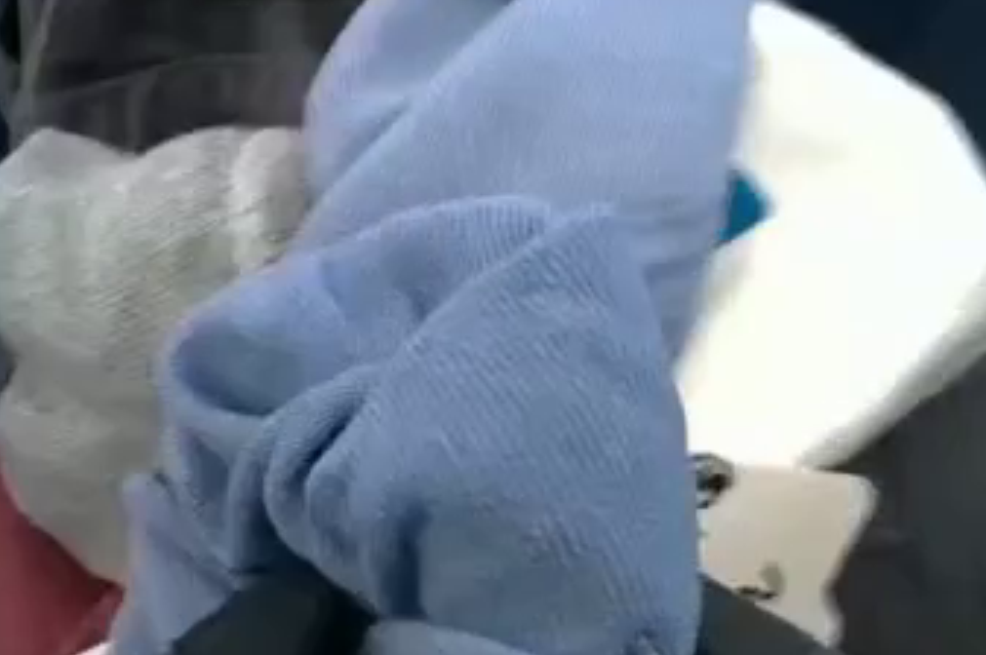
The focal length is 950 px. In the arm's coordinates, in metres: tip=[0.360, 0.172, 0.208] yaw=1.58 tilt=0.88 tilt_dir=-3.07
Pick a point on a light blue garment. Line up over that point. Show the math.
Light blue garment: pixel (475, 498)
Where the gripper would land: (475, 566)
Error right in the image ≈ 0.000 m
Error up in the image ≈ -0.010 m (measured in the arm's xy plane; from this camera angle, the point appears above the landing spot)
Image right, in the arm's axes = (cos(yaw), sin(yaw)) = (cos(1.58), sin(1.58)) = (-0.009, 1.000)
Image up, in the arm's axes = (-sin(yaw), cos(yaw)) = (-1.000, -0.009)
Move = error right × image right + error up × image up = 0.000 × (-0.009, 1.000) + (-0.010) × (-1.000, -0.009) = (0.010, 0.000) m
New position = tip + move = (0.360, 0.172) + (0.010, 0.000) = (0.370, 0.172) m
Length of the move = √(0.010² + 0.000²) = 0.010 m
Lined up already (within 0.02 m)? 0.010 < 0.02, so yes
